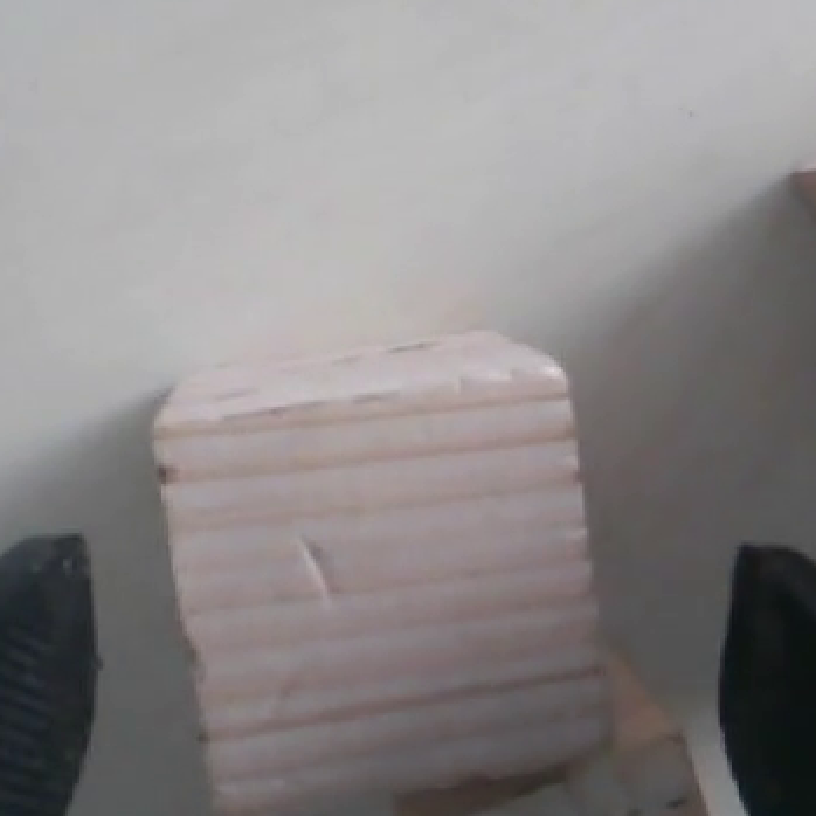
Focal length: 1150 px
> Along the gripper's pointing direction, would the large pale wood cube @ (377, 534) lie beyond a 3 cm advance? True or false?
false
